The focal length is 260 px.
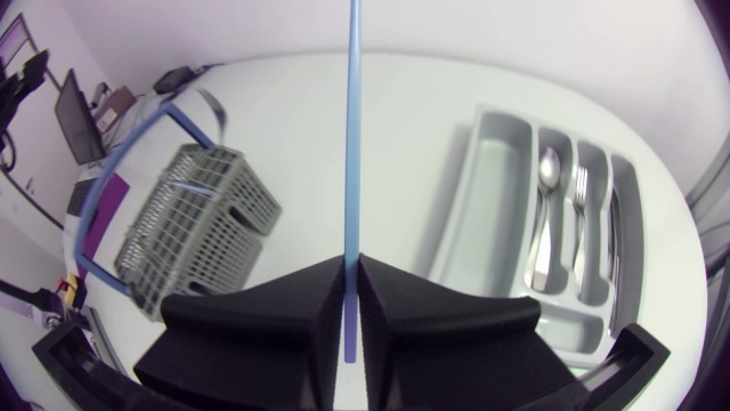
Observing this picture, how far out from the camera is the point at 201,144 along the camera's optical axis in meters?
0.287

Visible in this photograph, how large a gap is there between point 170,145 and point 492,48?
83.5 centimetres

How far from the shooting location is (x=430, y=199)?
327mm

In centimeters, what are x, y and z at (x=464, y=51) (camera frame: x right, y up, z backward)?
(24.5, 31.3, -48.0)

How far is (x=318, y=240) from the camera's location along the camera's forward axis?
32.9 cm

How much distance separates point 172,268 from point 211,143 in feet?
0.537

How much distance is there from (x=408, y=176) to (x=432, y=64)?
1.013ft

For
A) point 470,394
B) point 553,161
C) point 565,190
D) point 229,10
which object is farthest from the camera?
point 229,10

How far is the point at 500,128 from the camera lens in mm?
326

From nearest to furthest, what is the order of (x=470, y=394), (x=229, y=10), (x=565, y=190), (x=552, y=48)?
(x=470, y=394) < (x=565, y=190) < (x=552, y=48) < (x=229, y=10)

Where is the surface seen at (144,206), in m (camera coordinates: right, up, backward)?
(-0.293, -0.019, -0.274)

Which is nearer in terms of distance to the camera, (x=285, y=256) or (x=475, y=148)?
(x=475, y=148)

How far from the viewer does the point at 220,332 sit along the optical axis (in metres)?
0.039

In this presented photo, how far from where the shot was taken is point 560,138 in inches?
10.75

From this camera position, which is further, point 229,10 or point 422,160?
point 229,10

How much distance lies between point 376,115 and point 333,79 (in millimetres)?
176

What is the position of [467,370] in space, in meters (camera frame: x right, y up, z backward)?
(0.020, -0.032, -0.035)

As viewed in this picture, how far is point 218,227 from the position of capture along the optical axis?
10.10 inches

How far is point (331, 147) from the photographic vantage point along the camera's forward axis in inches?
16.34

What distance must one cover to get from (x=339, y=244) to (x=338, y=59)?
480 mm

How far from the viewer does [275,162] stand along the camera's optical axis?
0.426m

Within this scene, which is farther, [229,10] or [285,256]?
[229,10]

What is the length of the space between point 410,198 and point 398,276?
273 millimetres
